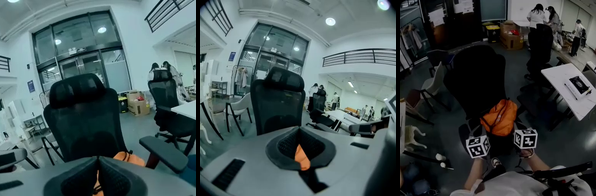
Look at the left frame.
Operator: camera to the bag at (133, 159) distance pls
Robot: around 460 millimeters
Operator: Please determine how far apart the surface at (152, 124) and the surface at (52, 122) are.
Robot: around 2100 millimeters
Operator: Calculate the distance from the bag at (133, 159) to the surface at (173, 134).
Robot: around 668 millimeters
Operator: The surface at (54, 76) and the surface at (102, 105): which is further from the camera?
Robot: the surface at (54, 76)
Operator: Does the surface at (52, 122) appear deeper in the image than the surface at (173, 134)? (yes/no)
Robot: no
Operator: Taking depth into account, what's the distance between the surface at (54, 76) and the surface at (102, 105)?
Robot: around 3465 millimeters
